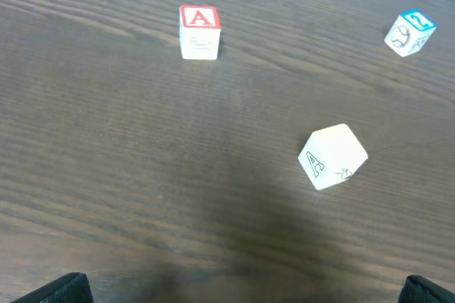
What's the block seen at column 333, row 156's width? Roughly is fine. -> Just about 4 cm.
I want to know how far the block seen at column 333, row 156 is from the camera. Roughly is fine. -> Estimated at 21 cm.
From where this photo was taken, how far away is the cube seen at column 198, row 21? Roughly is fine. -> It's about 25 cm away.
